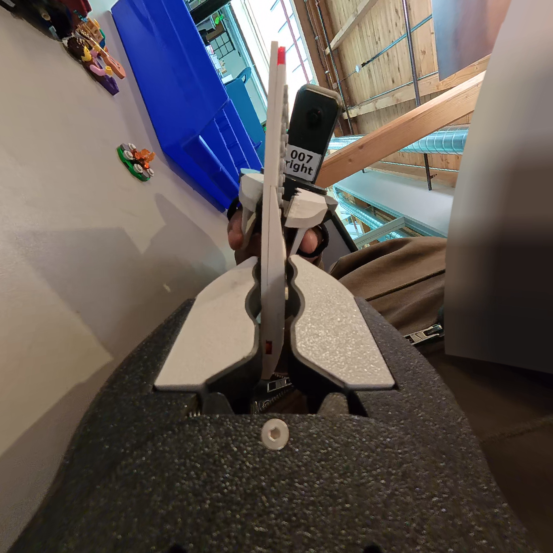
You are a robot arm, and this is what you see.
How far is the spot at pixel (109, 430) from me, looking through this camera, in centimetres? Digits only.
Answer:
5.4
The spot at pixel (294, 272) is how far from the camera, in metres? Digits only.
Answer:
0.112
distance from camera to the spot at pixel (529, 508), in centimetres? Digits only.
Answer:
12.8
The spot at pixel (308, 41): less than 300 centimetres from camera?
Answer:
no
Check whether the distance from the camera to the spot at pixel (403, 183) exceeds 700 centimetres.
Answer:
no
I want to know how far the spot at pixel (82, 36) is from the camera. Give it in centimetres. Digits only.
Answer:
19.6
